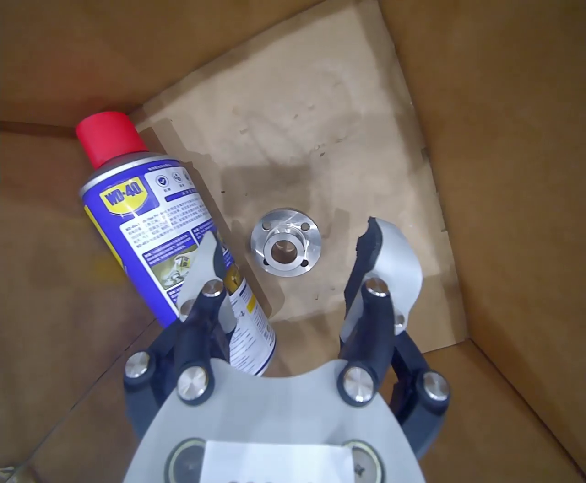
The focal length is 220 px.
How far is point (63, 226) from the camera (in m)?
0.12
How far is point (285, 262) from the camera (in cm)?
16.7
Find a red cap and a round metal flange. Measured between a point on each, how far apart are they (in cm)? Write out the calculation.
Red cap: pixel (111, 136), depth ≈ 12.0 cm
Round metal flange: pixel (285, 248), depth ≈ 16.9 cm
Gap in the image plane ≈ 12.1 cm
Depth gap = 16.9 - 12.0 = 4.9 cm
Distance = √(gap in the image plane² + depth gap²) = √(12.1² + 4.9²) = 13.1 cm
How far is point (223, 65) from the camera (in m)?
0.14
